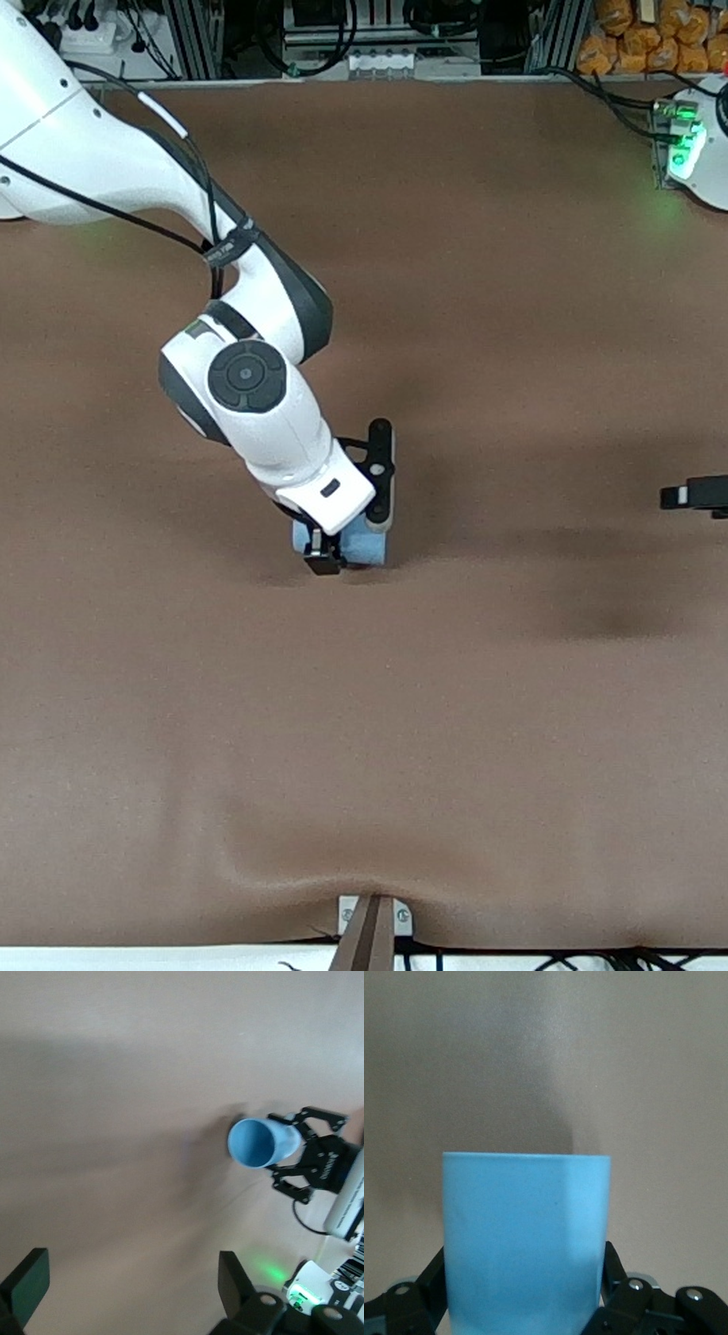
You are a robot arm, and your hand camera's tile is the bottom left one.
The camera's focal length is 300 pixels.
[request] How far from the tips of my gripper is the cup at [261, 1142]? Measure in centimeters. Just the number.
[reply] 38.9
